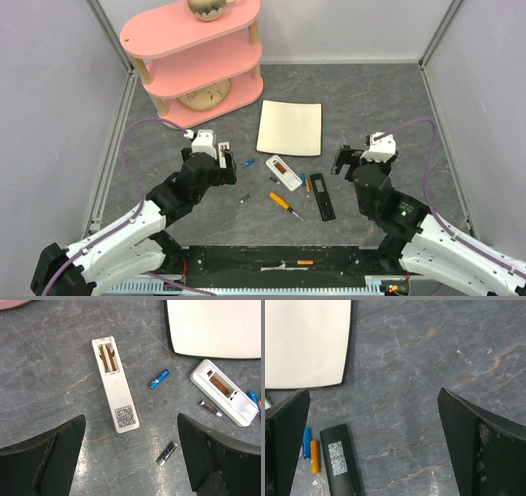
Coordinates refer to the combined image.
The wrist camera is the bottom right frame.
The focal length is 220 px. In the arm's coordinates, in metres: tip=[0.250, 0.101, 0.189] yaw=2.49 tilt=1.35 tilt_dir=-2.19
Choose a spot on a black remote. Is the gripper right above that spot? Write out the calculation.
Black remote: pixel (342, 462)
Spot straight below the gripper: (391, 439)
Error right in the image ≈ -0.064 m
Error up in the image ≈ -0.030 m
Image right, in the arm's axes = (cos(yaw), sin(yaw)) = (cos(2.49), sin(2.49)) = (-0.795, 0.606)
Image up, in the arm's axes = (-sin(yaw), cos(yaw)) = (-0.606, -0.795)
Move = error right × image right + error up × image up = -0.064 × (-0.795, 0.606) + (-0.030) × (-0.606, -0.795) = (0.069, -0.015) m
New position = tip + move = (0.250, 0.101) + (0.069, -0.015) = (0.319, 0.086) m
Distance to move = √(0.069² + (-0.015)²) = 0.071 m
Lined up (within 0.02 m)? 0.071 ≥ 0.02, so no
